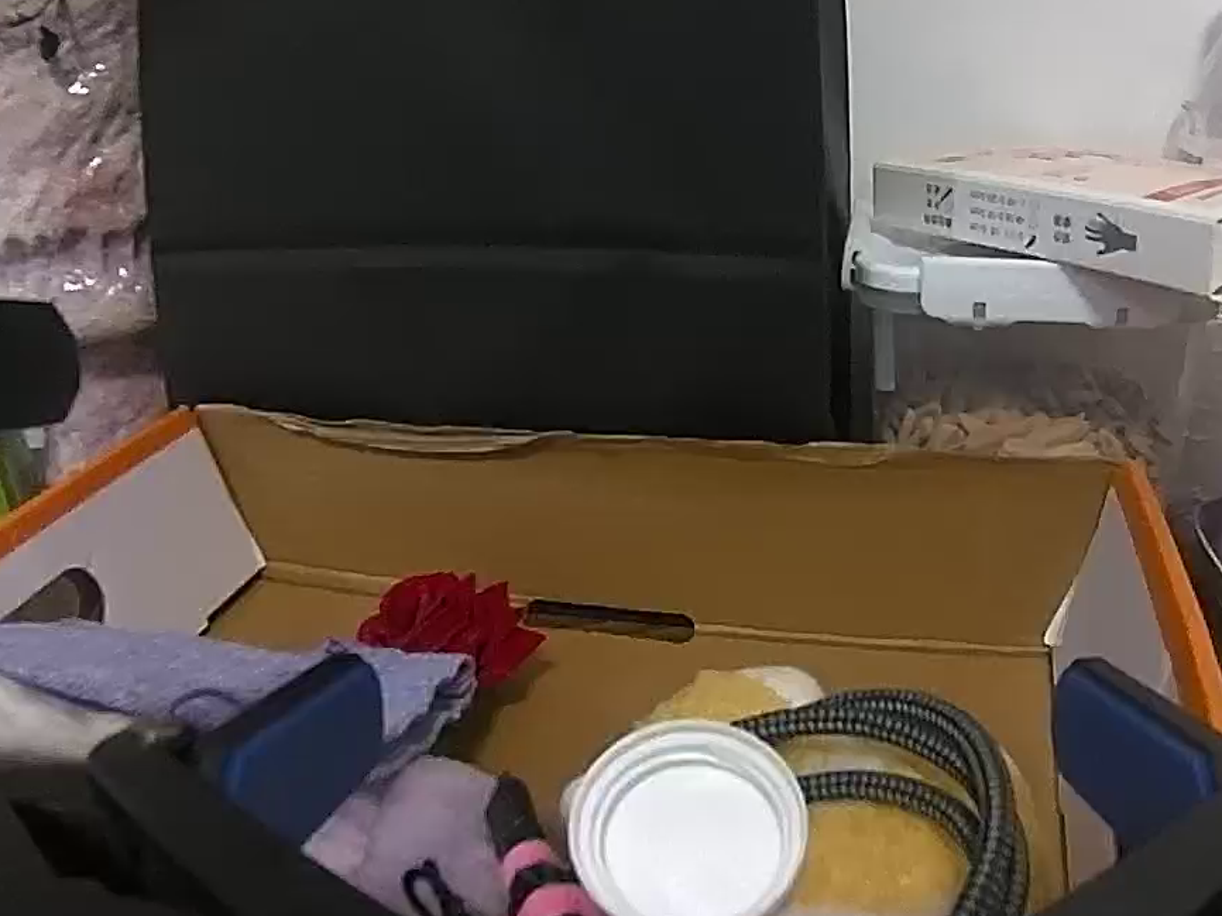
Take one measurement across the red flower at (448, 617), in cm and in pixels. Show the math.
Physical size ≈ 4.7 cm
Edges: (386, 594), (532, 650)
Size in the image = √((532 - 386)² + (650 - 594)²) = 156 px
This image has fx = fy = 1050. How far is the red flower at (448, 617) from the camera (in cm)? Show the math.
Depth = focal length × physical size / size in the image = 1050 × 4.7 / 156 = 31.6 cm
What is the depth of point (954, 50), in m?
0.381
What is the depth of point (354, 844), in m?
0.187
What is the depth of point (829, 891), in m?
0.171
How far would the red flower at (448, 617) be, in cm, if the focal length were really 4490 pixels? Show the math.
Depth = focal length × physical size / size in the image = 4490 × 4.7 / 156 = 135.3 cm
